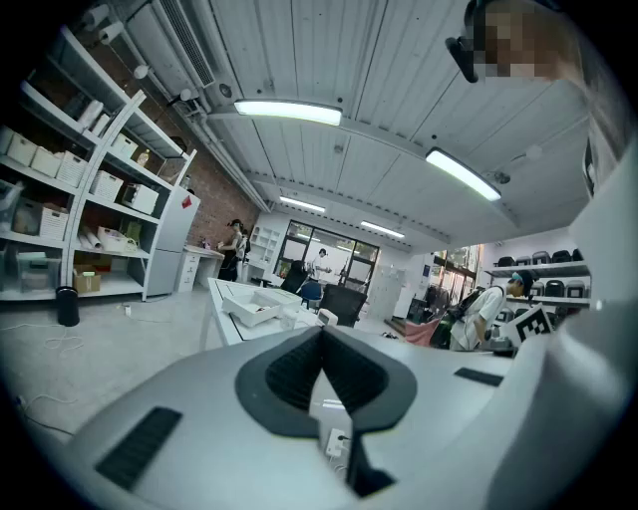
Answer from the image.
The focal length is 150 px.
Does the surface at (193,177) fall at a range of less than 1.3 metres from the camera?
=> No
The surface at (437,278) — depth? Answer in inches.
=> About 185.3 inches
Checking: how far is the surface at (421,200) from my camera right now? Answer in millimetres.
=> About 2498 millimetres
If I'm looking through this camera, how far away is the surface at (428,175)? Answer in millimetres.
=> About 1852 millimetres
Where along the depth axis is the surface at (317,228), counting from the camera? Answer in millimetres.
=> About 4767 millimetres
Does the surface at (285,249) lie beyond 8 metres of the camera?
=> No
